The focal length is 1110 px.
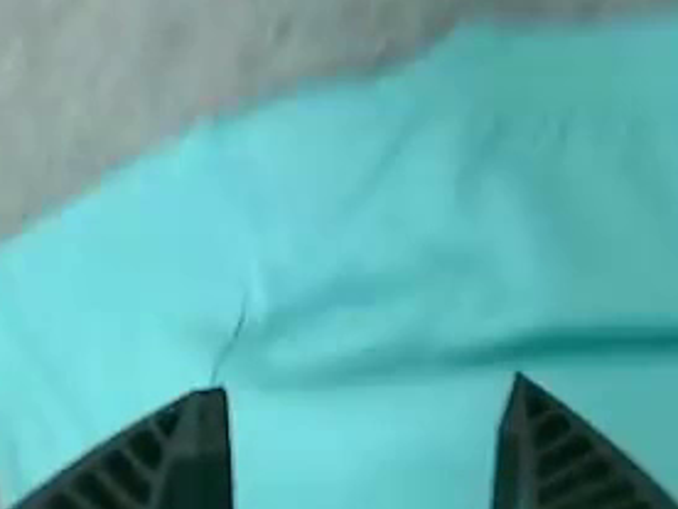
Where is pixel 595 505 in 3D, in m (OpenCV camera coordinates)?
(0.025, 0.024, 0.108)

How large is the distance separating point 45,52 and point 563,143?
157 millimetres

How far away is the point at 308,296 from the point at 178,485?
0.195m

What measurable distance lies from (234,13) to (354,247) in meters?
0.079

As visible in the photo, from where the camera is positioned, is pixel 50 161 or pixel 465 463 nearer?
pixel 465 463

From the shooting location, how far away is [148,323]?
1.049ft

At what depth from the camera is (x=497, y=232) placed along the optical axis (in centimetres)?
30.5

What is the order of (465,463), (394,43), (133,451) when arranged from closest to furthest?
1. (133,451)
2. (465,463)
3. (394,43)

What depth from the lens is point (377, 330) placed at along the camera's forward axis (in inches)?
12.06

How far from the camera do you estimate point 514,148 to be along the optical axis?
306 mm

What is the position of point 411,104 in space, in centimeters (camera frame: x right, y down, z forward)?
(2.0, -4.2, 31.3)

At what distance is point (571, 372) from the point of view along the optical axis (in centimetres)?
28.8

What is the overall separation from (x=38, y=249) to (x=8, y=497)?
0.073 metres

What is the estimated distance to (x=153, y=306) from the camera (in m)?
0.320

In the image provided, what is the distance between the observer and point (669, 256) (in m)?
0.292

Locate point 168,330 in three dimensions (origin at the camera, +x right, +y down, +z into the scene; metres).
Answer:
(-0.049, 0.022, 0.318)

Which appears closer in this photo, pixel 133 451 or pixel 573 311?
pixel 133 451

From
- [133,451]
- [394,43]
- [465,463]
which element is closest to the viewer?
[133,451]

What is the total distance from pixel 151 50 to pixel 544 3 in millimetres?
115

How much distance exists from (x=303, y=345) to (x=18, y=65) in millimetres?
125

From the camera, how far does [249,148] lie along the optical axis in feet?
1.051

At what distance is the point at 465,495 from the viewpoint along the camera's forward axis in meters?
0.283

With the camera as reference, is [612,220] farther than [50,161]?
No
